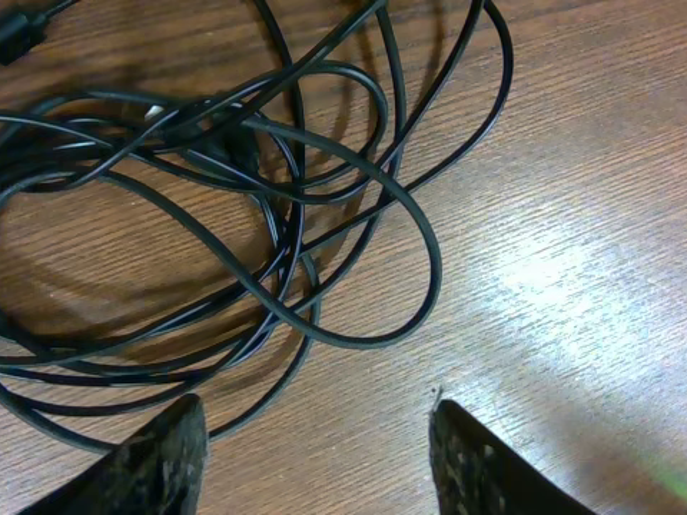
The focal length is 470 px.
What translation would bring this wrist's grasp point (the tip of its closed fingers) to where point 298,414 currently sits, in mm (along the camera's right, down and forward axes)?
(-15, 31, 97)

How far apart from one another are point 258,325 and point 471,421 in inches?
4.25

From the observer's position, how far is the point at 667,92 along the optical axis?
218mm

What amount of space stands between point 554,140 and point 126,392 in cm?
20.4

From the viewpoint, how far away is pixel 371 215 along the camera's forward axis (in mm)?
183

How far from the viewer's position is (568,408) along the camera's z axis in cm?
23.4

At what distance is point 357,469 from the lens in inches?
8.08

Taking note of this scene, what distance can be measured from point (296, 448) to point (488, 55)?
18.1cm

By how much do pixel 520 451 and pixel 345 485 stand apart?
0.295 feet

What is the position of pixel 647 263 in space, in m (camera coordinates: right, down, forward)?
(0.150, 0.003, 0.233)

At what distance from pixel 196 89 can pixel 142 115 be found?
0.068ft

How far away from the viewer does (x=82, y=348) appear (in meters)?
0.161

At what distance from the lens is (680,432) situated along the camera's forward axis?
261 mm

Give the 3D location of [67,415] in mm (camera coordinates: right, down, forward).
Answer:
(-99, 57, 162)

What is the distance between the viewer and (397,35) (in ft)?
0.583

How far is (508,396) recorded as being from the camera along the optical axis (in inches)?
8.75

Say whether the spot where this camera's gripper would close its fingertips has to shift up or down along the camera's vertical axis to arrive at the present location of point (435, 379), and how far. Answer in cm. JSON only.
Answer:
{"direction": "down", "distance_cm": 2.1}

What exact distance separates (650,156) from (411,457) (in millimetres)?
180

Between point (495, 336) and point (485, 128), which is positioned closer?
point (485, 128)

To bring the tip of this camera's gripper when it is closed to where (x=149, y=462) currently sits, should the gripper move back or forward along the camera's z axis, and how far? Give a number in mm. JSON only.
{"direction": "back", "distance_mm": 31}

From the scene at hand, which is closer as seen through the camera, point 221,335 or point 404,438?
point 221,335

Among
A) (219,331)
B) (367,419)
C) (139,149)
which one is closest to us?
(139,149)

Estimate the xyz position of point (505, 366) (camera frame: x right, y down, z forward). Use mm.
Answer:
(76, 51, 219)

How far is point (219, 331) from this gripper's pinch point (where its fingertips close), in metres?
0.093

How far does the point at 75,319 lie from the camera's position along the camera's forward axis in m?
0.162

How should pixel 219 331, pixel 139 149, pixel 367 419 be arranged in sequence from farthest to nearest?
1. pixel 367 419
2. pixel 219 331
3. pixel 139 149

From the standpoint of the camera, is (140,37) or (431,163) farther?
(431,163)
